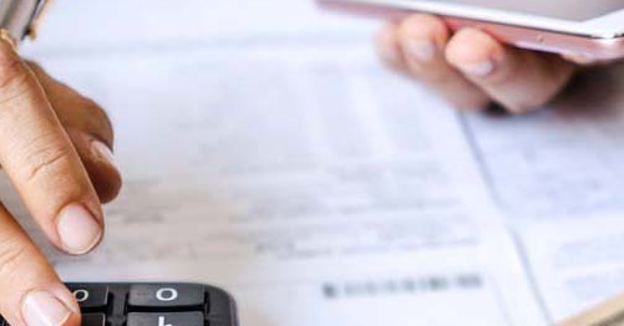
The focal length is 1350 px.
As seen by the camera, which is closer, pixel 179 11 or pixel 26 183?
pixel 26 183

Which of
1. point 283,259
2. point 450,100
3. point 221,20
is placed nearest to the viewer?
point 283,259

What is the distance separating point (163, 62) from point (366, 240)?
0.67 feet

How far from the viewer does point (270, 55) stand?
0.67m

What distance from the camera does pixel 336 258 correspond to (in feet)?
1.62

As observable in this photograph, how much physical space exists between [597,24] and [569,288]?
90 millimetres

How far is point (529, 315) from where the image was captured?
0.45 meters

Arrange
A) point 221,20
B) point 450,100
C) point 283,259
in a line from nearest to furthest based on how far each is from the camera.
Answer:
point 283,259 → point 450,100 → point 221,20

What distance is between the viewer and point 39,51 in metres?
0.67

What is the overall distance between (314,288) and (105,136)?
0.09 meters

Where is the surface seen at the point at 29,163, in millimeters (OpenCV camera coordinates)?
(-86, 0, 411)

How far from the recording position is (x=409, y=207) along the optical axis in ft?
1.73

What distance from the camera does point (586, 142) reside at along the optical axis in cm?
57

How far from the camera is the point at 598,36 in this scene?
17.7 inches

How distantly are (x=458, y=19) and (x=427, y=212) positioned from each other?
77 mm

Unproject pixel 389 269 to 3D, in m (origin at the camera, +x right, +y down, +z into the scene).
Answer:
(0.03, 0.04, 0.48)

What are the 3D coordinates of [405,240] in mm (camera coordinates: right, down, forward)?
(35, 29, 501)

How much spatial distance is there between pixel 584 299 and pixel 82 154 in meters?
0.18

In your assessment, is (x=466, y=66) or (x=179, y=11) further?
(x=179, y=11)

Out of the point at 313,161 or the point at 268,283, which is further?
the point at 313,161

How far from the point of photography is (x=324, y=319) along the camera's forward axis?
0.45 meters

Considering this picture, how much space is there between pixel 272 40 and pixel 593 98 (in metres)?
0.17

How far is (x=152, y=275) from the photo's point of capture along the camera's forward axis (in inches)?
18.9
